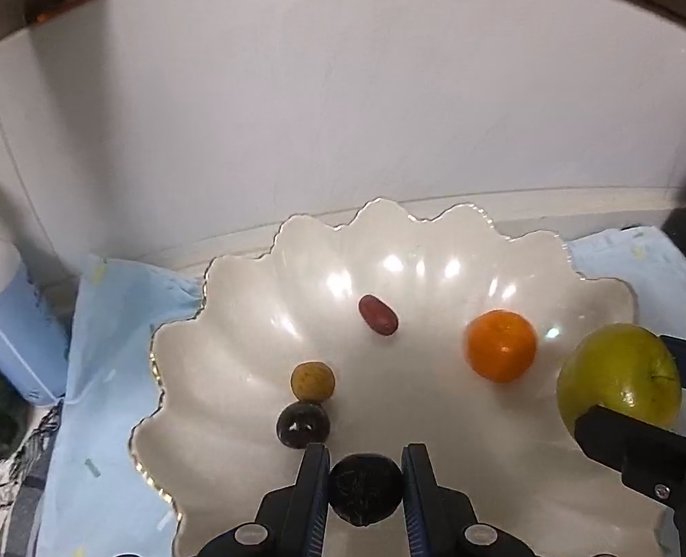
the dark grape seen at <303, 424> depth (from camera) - 20.8 centimetres
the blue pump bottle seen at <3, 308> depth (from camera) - 19.5 centimetres
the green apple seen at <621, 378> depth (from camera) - 10.8 centimetres
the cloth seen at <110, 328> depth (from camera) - 26.4 centimetres
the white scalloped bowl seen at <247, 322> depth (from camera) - 25.4 centimetres
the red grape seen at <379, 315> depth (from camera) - 27.8 centimetres
